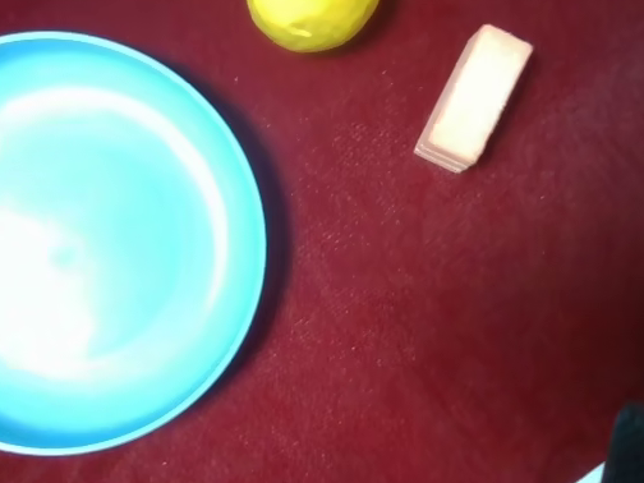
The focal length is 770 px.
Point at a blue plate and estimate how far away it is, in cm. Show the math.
Location: (54, 234)
Edges: (55, 32), (55, 455)
Size in pixels = 455 − 32 = 423 px
True size ≈ 20.8 cm
Distance from the camera = focal length × true size / size in pixels = 770 × 20.8 / 423 = 37.9 cm
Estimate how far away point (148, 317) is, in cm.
41.2
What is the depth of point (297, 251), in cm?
41.6
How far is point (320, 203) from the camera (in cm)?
41.6
